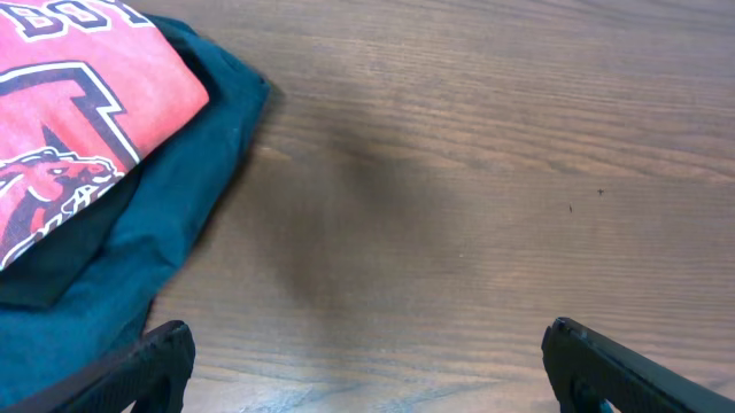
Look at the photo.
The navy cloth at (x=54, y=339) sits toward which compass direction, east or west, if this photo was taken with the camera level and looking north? West.
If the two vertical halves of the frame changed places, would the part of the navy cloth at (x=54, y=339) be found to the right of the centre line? Yes.
